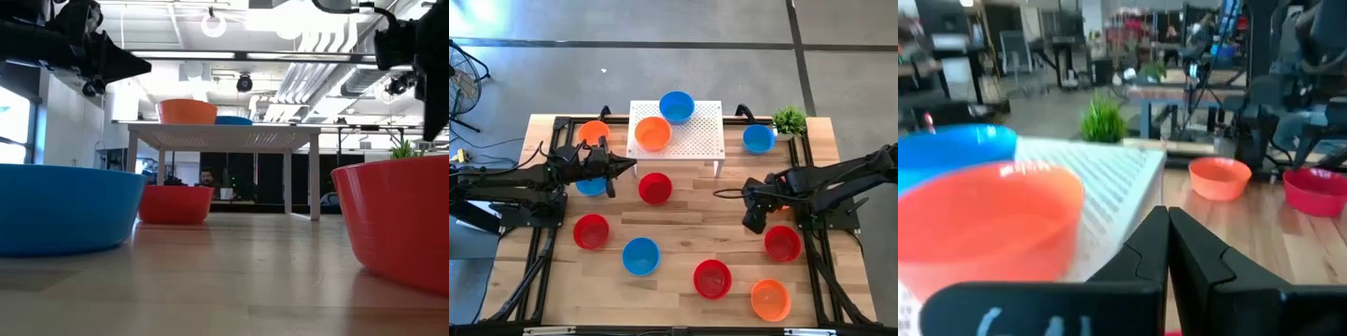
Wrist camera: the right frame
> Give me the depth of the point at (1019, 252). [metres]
It's roughly 0.147 m from the lens.
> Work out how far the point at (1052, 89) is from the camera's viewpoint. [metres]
Around 5.228 m.
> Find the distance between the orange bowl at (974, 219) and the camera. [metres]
0.236 m, roughly.
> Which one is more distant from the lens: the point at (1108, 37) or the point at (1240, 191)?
The point at (1108, 37) sits farther back.
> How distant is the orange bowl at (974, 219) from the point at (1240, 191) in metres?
Best guess: 0.467 m.
